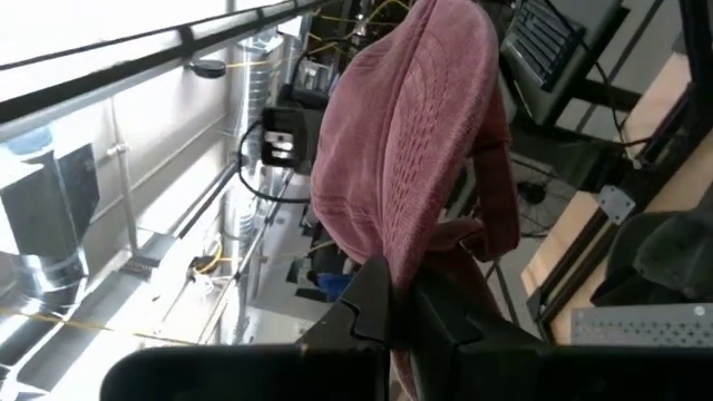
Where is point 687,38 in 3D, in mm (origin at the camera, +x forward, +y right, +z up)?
(541, 497, 251)

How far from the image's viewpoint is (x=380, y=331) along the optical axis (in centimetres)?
6.2

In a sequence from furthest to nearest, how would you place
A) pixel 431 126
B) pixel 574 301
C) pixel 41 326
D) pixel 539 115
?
pixel 41 326 > pixel 539 115 > pixel 574 301 > pixel 431 126

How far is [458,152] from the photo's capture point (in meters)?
0.09

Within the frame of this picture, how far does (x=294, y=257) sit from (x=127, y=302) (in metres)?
2.16

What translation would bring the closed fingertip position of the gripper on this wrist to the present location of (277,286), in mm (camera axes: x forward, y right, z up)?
(4813, -1125, -1110)

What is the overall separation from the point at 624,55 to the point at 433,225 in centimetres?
270.9

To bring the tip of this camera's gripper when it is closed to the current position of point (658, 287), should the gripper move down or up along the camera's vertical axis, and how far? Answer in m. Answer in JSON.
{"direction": "down", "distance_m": 0.102}

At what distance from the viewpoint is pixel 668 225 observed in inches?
19.70

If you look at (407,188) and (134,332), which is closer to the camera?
(407,188)

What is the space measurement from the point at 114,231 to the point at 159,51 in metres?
1.80

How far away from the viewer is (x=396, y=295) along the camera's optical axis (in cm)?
9.0

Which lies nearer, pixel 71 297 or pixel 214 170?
pixel 71 297

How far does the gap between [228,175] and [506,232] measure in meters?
4.97

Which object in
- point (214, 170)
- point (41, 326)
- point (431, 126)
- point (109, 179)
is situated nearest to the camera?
point (431, 126)

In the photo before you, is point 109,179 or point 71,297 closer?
point 71,297

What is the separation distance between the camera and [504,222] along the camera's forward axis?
107 mm

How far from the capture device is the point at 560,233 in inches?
33.00

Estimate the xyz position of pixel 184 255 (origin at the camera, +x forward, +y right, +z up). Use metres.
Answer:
(4.017, -1.961, -0.576)

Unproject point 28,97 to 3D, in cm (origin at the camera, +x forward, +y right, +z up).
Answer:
(182.4, -169.2, 54.5)

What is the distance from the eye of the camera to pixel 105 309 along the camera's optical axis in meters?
3.10

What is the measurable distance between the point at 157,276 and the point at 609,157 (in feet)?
12.96

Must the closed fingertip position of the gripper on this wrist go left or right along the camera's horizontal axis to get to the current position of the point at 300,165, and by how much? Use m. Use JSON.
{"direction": "left", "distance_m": 0.065}

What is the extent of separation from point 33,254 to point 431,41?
9.497ft

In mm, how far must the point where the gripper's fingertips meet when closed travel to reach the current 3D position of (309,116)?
237

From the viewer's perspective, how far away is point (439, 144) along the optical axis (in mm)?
90

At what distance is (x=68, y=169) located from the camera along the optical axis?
229.8 cm
